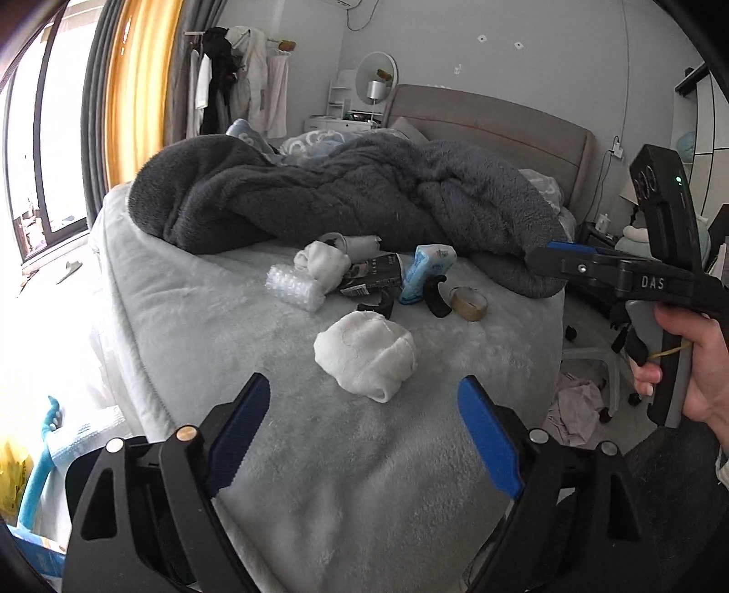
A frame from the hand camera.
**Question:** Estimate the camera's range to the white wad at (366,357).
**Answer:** 18.6 cm

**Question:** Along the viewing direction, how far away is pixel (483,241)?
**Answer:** 38.3 cm

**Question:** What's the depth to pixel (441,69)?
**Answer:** 158.2 cm

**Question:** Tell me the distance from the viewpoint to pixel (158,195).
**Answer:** 32.4 cm

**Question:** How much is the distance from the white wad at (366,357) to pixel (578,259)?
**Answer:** 15.2 cm

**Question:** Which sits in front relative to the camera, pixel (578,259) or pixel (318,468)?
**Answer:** pixel (578,259)

